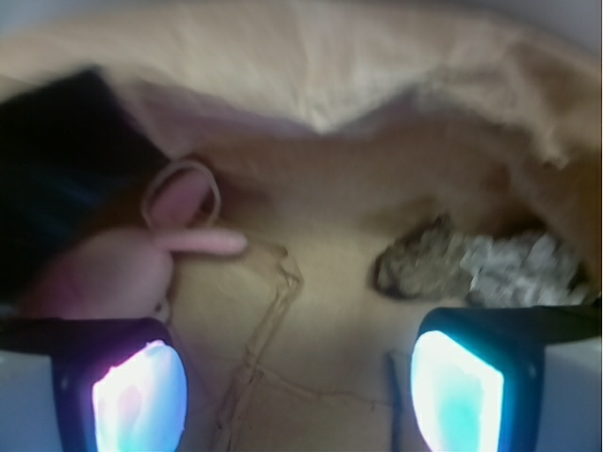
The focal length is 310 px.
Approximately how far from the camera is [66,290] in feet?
0.310

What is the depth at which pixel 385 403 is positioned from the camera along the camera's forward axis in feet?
0.434

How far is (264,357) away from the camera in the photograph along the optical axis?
12.9cm

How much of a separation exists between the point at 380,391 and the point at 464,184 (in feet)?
0.313

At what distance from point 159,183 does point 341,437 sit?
129 millimetres

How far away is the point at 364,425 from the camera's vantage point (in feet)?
0.426

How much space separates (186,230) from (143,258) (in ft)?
0.057

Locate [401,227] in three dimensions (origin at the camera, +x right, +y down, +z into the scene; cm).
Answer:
(5.3, -0.1, 14.2)

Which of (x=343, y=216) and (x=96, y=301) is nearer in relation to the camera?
(x=96, y=301)

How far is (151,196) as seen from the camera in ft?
0.386

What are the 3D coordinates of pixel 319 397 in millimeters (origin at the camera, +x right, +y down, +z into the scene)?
(14, 71, 129)

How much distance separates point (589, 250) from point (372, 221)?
0.271 ft

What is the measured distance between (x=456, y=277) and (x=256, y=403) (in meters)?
0.096

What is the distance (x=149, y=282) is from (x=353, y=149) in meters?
0.090

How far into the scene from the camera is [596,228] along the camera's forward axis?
0.095 meters

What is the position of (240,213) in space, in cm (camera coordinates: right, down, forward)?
(-2.0, -0.7, 13.5)

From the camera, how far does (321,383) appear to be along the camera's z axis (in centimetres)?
13.0

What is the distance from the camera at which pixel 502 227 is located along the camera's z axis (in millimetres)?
132

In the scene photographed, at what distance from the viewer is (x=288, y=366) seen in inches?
5.10
